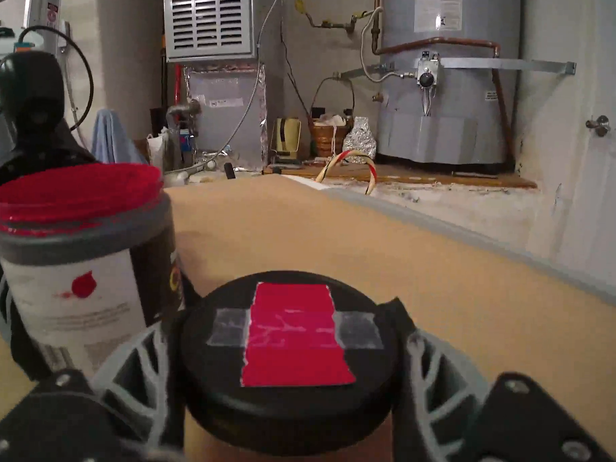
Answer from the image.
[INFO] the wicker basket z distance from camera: 60.5 inches
